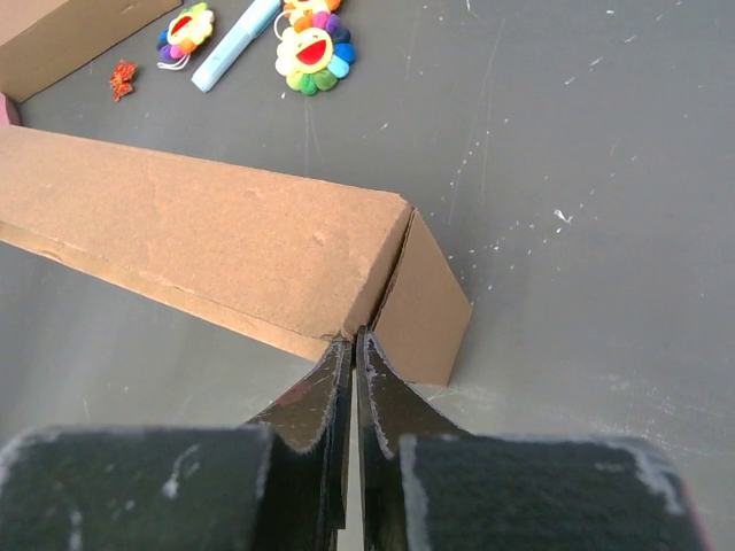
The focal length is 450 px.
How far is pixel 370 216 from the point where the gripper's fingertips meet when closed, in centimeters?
4.7

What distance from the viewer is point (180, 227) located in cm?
19.0

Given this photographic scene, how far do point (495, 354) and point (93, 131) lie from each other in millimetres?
498

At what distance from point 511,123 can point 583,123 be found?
0.166ft

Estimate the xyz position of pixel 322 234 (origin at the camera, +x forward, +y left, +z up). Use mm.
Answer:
(169, 17, 17)

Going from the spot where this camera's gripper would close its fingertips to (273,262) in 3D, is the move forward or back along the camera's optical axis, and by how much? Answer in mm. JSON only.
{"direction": "forward", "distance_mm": 20}

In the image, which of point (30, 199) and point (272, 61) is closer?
point (30, 199)

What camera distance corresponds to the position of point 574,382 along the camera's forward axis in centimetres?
29.0

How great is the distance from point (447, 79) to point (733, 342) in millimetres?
273

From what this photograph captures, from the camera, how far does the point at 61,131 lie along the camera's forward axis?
0.527 meters

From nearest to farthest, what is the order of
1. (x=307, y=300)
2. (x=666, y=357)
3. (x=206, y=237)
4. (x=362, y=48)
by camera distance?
1. (x=307, y=300)
2. (x=206, y=237)
3. (x=666, y=357)
4. (x=362, y=48)

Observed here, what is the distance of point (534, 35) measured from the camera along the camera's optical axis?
13.78 inches

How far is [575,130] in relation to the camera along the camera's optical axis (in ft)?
1.061

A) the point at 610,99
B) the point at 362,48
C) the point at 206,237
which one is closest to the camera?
the point at 206,237

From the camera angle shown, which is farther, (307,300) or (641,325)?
(641,325)

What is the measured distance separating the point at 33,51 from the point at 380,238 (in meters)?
0.573

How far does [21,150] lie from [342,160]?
22.2 cm

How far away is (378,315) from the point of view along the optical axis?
169mm

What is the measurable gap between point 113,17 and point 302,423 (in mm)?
593

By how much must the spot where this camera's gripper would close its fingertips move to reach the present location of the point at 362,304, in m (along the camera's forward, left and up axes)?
(0.009, -0.002, 0.011)

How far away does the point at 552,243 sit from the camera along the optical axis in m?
0.312

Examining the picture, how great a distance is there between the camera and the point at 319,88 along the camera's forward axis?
0.402 metres

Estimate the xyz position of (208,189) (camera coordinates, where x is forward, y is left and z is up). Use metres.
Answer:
(0.196, 0.069, 0.039)

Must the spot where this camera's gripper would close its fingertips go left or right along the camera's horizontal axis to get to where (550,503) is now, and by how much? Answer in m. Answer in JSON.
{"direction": "right", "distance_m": 0.016}

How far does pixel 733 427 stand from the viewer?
257 mm

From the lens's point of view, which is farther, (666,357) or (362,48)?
(362,48)

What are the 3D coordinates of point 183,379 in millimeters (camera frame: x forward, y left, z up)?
(394, 162, -88)
